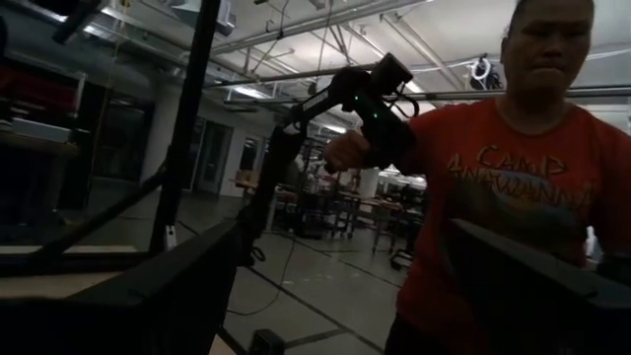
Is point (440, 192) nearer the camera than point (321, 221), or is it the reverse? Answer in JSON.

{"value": "point (440, 192)"}

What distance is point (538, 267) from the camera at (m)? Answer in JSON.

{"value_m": 0.07}

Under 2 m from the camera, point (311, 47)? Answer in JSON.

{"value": false}

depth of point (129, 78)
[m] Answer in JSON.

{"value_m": 4.58}

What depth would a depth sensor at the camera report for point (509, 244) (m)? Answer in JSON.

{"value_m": 0.08}

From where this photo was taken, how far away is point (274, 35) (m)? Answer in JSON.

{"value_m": 3.93}

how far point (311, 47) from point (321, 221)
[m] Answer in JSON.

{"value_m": 2.56}

